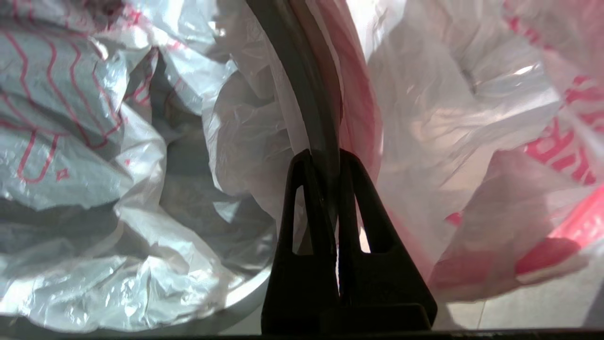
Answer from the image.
Can you tell how far pixel (554, 305) is from the camera?
51.2 cm
Can you tell how far pixel (87, 294) is from the camera?
17.8 cm
Can you tell how far pixel (109, 74) is from the camera?
21.2 cm
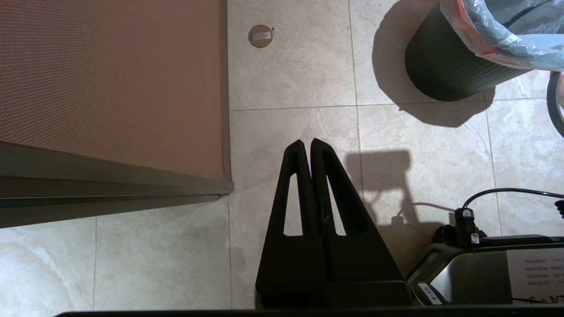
Can you tell how far the bin at (445, 73) is from the camera?
56.5 cm
Can you tell how far pixel (178, 143) is from the camera?
36.8 cm
Can you tell how far pixel (536, 202) is from the camera?
64.6 cm
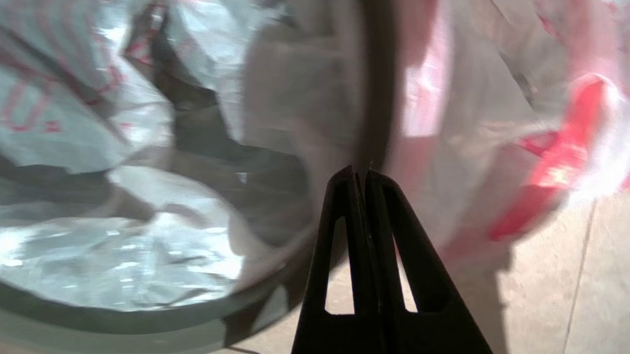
Can you tell how far pixel (29, 314) is from the camera?
18.3 cm
Can you tell how far pixel (68, 95) is from the camera?
22.1 cm
Can you tell how far pixel (48, 115) is from the camera?
21.4 cm
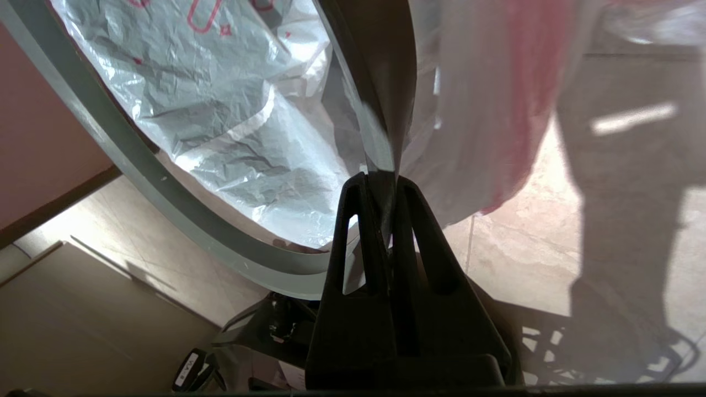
Can you tell how far pixel (614, 235) is from the camera?
42.6 cm
Can you tell how far pixel (34, 108) is from the camera?
52.5 cm
Can you tell how far pixel (290, 338) is from the camera?
45.1 cm
